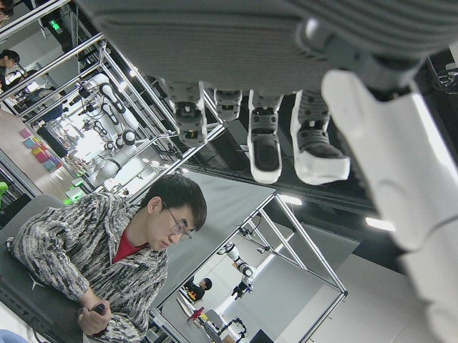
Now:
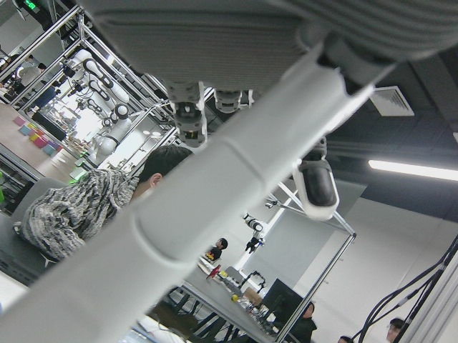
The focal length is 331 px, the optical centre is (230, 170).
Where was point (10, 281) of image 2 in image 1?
out of view
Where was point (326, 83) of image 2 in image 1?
moved
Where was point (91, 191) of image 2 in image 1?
[90, 214]
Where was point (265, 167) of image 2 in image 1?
moved
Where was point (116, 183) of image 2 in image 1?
[115, 209]
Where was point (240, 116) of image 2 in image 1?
moved
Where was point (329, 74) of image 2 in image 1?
moved
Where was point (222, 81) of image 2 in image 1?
on the gripper
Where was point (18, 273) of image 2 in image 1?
[5, 294]
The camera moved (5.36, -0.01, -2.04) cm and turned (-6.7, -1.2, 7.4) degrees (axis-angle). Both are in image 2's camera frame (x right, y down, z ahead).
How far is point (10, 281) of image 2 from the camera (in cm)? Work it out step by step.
Same point in image 1: out of view, so can't triangulate
Depth ≈ 66.2 cm
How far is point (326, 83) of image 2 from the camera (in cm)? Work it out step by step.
Same point in image 1: it moved, so can't triangulate
Depth ≈ 6.7 cm
